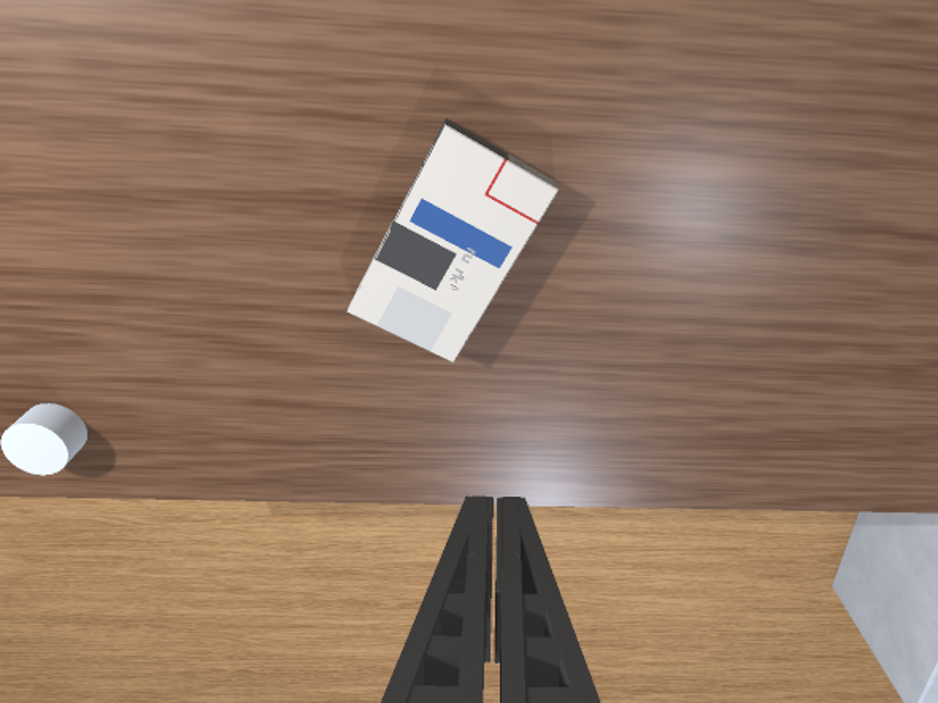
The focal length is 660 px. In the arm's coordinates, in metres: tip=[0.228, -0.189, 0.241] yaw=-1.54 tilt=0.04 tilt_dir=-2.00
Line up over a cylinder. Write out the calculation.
Cylinder: at (45, 438)
Where the gripper would land: (483, 181)
Error right in the picture: about -0.270 m
Error up in the picture: about -0.161 m
Picture right, in the arm's axes = (cos(yaw), sin(yaw)) = (cos(-1.54), sin(-1.54)) = (0.031, -1.000)
Picture up, in the arm's axes = (-sin(yaw), cos(yaw)) = (1.000, 0.031)
Move = error right * picture right + error up * picture up = -0.270 * (0.031, -1.000) + (-0.161) * (1.000, 0.031) = (-0.169, 0.265) m
New position = tip + move = (0.228, -0.189) + (-0.169, 0.265) = (0.059, 0.076) m
Length of the move = sqrt((-0.169)^2 + 0.265^2) = 0.314 m
Lined up before the move (within 0.02 m)? 0.314 >= 0.02, so no
